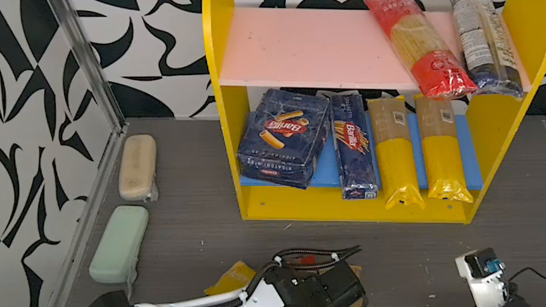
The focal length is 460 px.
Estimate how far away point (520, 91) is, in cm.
69.7
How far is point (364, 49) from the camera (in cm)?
76.9
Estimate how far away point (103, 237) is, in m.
0.969
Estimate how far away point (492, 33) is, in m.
0.752
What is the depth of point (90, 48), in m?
1.094
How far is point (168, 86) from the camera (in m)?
1.179
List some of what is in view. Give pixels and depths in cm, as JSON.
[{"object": "blue Barilla pasta box", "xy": [281, 129], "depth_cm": 92.6}, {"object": "plain yellow spaghetti bag", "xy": [387, 115], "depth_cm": 100.7}, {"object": "yellow spaghetti bag with barcode", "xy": [444, 151], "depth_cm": 94.9}, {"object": "blue Barilla spaghetti bag", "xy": [356, 157], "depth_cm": 91.6}, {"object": "blue lower shelf board", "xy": [463, 127], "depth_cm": 100.9}, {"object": "mint green zipper case", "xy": [115, 260], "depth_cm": 93.0}]
